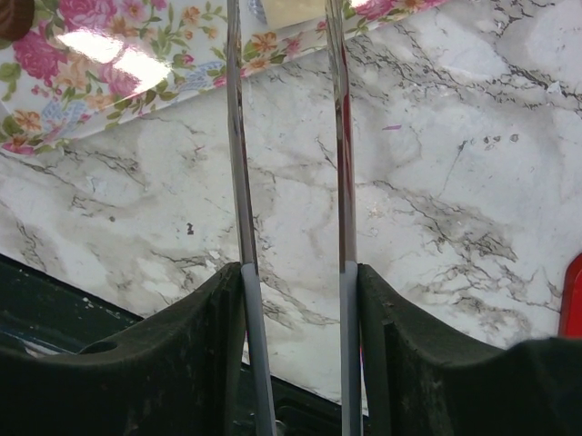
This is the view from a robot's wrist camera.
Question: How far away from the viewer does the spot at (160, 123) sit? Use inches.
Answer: 9.9

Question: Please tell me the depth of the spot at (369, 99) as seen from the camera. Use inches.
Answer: 9.6

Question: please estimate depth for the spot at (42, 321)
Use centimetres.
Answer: 32.1

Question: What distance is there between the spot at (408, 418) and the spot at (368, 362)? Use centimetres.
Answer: 4.5

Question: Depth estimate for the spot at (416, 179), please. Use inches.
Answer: 10.6

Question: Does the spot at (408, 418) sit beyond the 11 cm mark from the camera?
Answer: no

